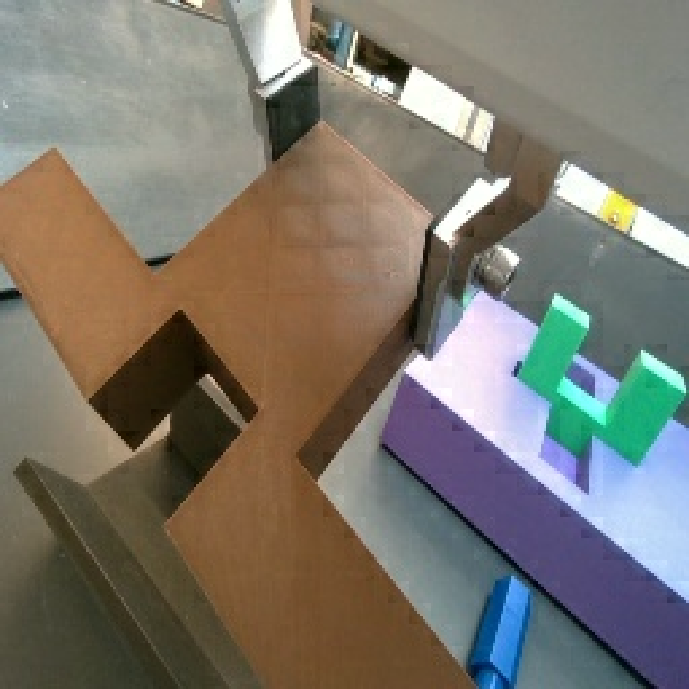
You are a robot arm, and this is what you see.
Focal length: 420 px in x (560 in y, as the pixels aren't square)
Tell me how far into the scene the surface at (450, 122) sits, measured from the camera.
617 mm
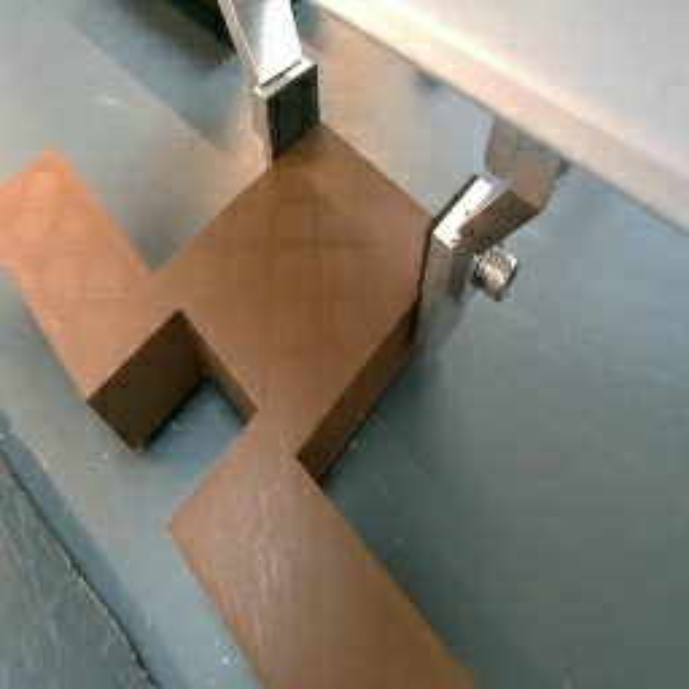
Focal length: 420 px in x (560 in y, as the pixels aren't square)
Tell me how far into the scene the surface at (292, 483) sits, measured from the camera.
105 mm
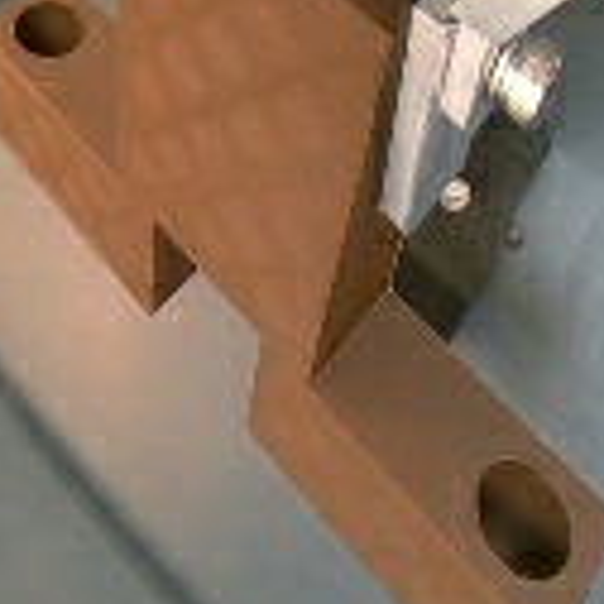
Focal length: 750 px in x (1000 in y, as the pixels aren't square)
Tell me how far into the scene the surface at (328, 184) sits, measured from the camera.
130 mm
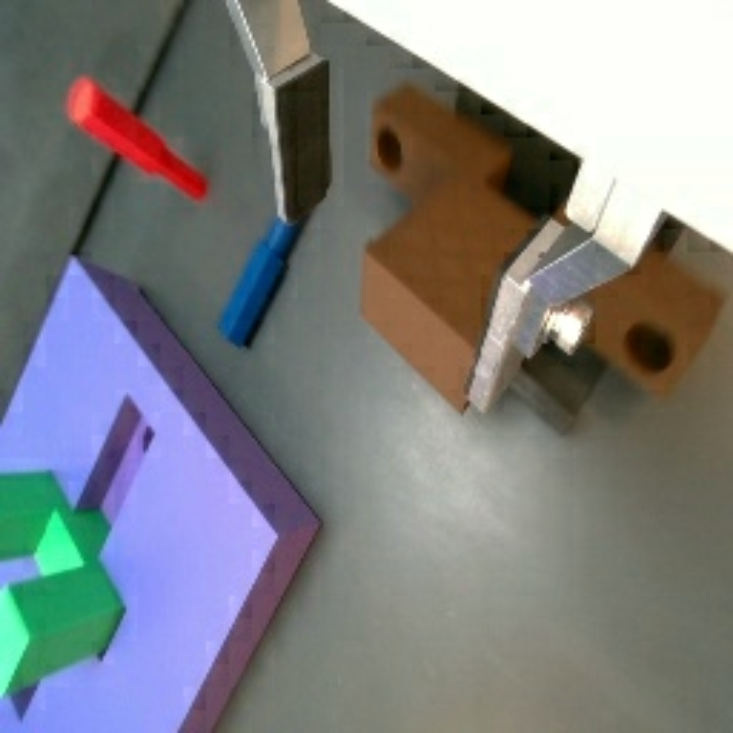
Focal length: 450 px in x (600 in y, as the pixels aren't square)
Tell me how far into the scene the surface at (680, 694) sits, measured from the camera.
207 mm
